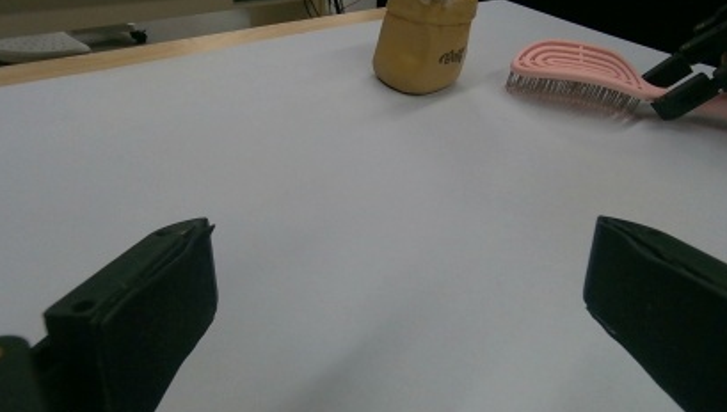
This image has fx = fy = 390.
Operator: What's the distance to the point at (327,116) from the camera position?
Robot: 30.1cm
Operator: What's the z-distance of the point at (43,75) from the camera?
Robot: 31.0cm
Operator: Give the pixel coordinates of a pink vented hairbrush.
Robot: (578,70)
